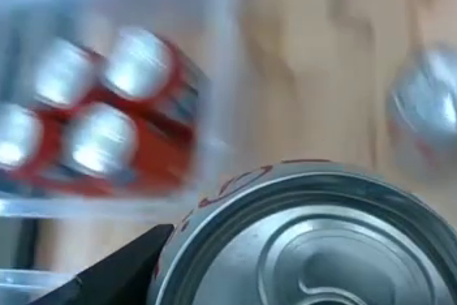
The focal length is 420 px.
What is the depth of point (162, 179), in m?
0.360
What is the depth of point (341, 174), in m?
0.095
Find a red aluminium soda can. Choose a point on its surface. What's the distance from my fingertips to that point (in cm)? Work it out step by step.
Where the fingertips would meet: at (303, 244), depth ≈ 11.0 cm
Red aluminium soda can: at (154, 81), depth ≈ 32.3 cm
Forward = object depth - fingertip depth = 32.3 - 11.0 = 21.3 cm
Right of the fingertips ≈ -9.4 cm
Down from the fingertips ≈ -8.8 cm
Distance = sqrt(forward^2 + right^2 + down^2) = sqrt(21.3^2 + (-9.4)^2 + (-8.8)^2) = 24.9 cm
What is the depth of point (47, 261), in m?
0.439
